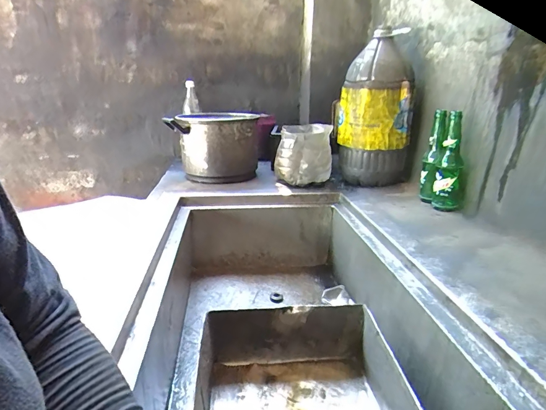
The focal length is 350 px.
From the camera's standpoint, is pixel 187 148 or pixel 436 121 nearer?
pixel 436 121

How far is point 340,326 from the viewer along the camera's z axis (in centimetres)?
60.8

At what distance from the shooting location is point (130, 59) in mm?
1439

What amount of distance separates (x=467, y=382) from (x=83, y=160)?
1.603 m

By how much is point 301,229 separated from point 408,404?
57.5cm

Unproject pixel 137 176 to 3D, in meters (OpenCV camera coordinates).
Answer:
(-0.612, -0.128, 1.563)

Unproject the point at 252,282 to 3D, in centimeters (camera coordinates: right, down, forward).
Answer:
(-5.1, 19.7, 88.1)

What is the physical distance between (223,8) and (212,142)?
84.9cm

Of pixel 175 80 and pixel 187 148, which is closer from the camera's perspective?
pixel 187 148

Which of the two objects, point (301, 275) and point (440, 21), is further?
point (301, 275)

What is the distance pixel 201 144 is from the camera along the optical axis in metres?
1.009

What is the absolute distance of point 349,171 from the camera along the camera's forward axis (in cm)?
100.5

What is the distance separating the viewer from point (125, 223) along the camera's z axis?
1.383 metres

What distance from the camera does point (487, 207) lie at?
717 mm

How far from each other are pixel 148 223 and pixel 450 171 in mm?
1074

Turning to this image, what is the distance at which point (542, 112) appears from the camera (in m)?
0.578

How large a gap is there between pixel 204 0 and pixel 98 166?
867 millimetres

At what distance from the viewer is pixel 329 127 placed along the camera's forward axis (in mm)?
1019

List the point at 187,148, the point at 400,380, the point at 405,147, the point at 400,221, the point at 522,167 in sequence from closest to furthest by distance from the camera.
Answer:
the point at 400,380, the point at 522,167, the point at 400,221, the point at 405,147, the point at 187,148

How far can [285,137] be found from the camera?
988 millimetres

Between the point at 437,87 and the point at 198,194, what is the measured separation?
2.232ft

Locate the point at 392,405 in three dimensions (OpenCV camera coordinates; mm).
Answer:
(169, 285, 490)

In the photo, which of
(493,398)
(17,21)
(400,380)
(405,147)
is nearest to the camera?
(493,398)
